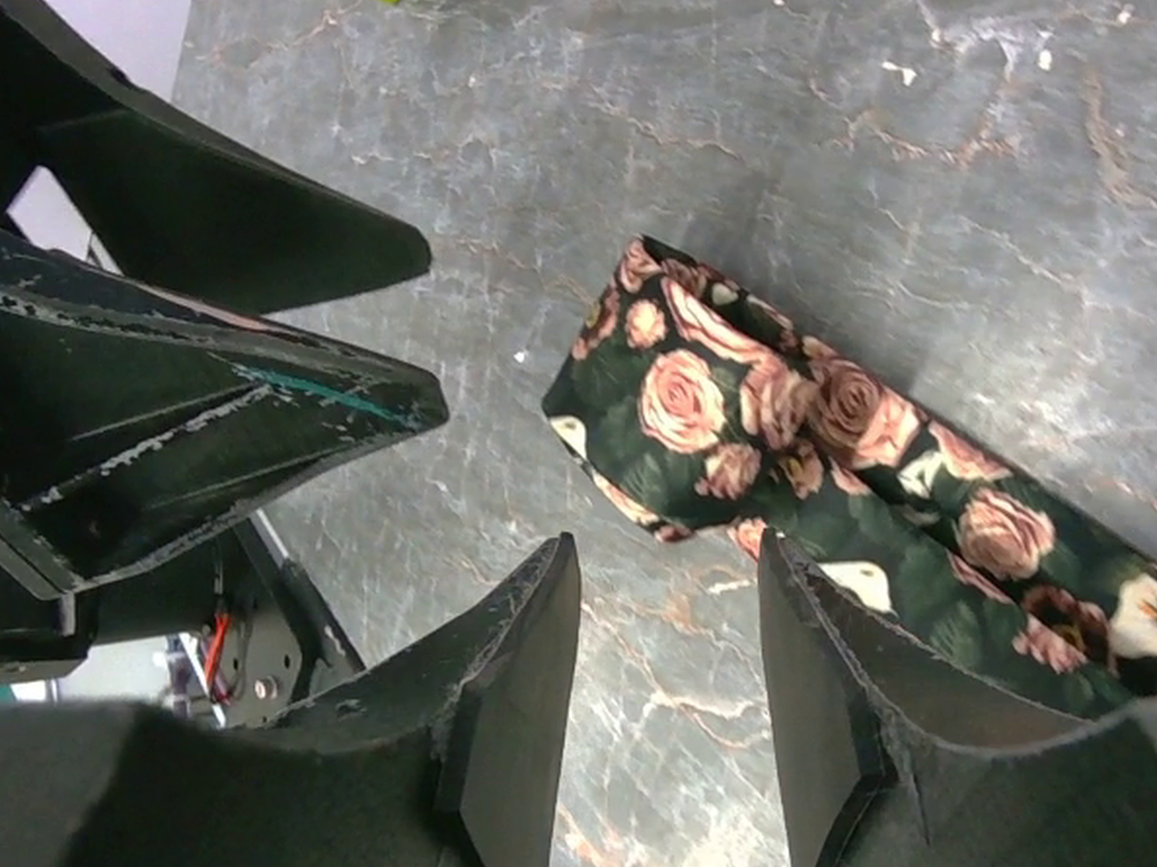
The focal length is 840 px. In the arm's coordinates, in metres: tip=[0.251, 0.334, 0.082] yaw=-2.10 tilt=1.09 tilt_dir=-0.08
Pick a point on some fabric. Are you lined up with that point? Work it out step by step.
Fabric: pixel (733, 433)
Where the gripper would land if lowered vertically: (836, 539)
Offset right in the picture ≈ -0.009 m
Offset up in the picture ≈ 0.024 m
Picture right, in the arm's axes = (cos(yaw), sin(yaw)) = (cos(-2.10), sin(-2.10)) = (-0.505, -0.863)
Picture up, in the arm's axes = (-sin(yaw), cos(yaw)) = (0.863, -0.505)
Move = offset right × picture right + offset up × picture up = -0.009 × (-0.505, -0.863) + 0.024 × (0.863, -0.505) = (0.025, -0.004) m
Goal = tip + move = (0.251, 0.334) + (0.025, -0.004) = (0.276, 0.330) m
Length of the move = √(0.025² + (-0.004)²) = 0.025 m
Lined up (within 0.02 m)? 0.025 ≥ 0.02, so no
